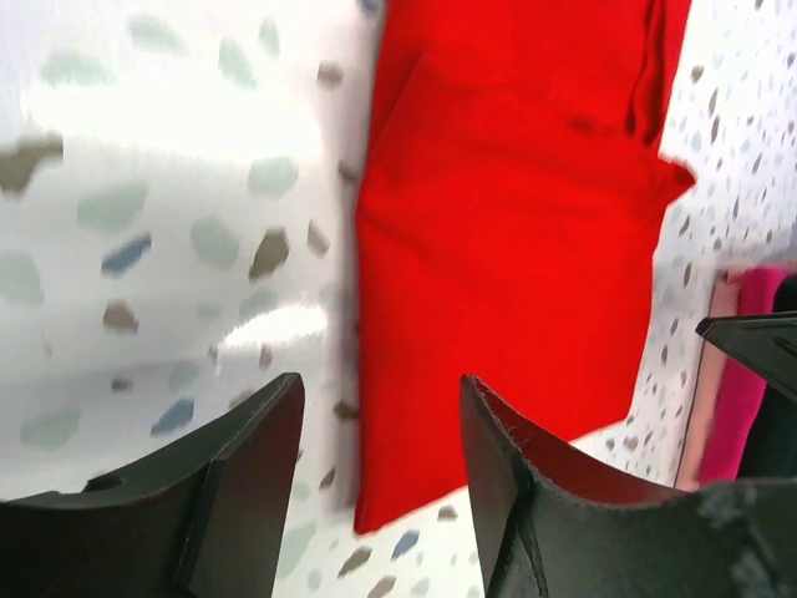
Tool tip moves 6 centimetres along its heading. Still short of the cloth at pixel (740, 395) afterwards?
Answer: yes
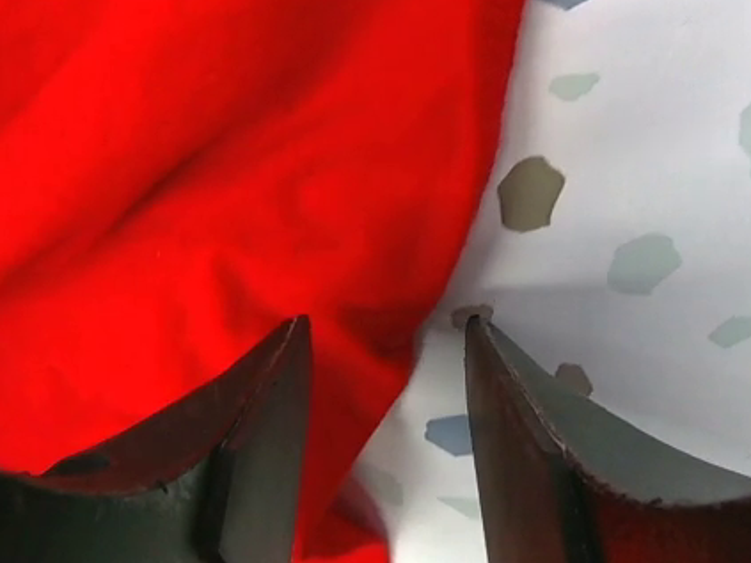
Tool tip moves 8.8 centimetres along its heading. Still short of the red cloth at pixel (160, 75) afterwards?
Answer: no
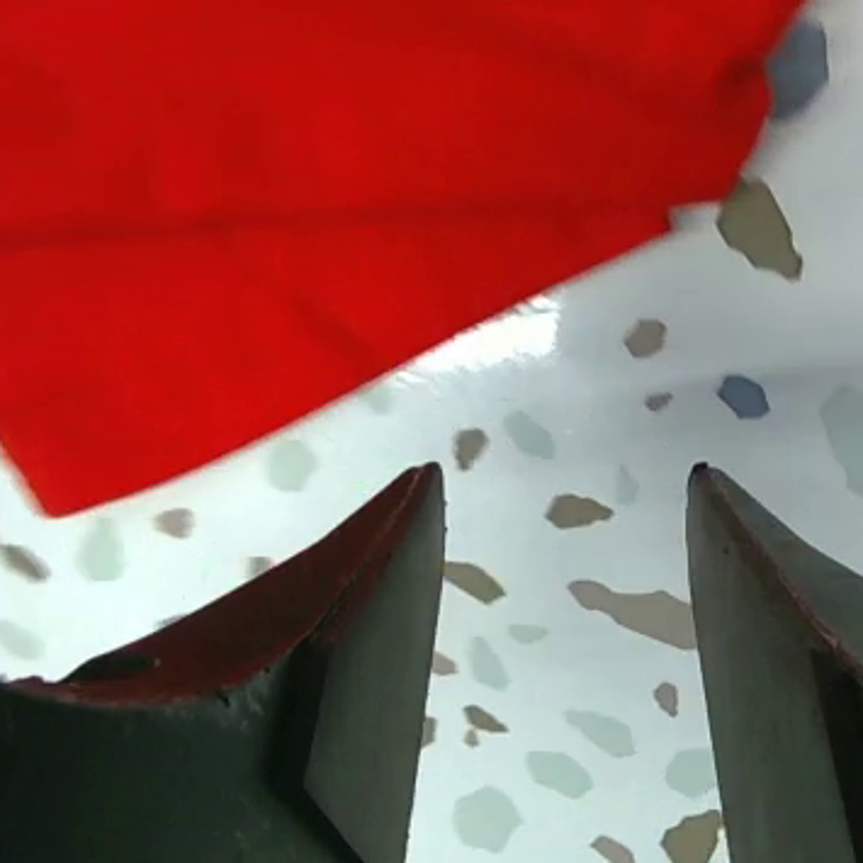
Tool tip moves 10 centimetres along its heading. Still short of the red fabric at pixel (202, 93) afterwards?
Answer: no
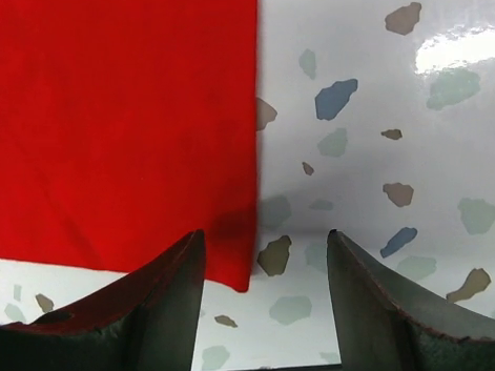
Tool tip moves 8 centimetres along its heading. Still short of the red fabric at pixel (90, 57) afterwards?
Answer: no
